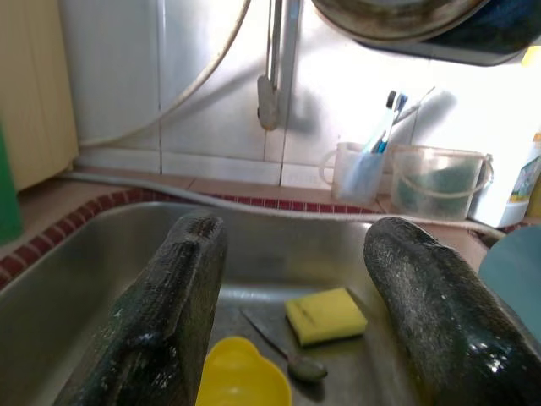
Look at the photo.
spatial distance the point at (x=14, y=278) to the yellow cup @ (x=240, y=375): 22.0 centimetres
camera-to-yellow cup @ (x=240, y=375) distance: 33.5 centimetres
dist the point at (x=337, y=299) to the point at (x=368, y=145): 21.4 centimetres
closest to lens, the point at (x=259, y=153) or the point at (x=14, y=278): the point at (x=14, y=278)
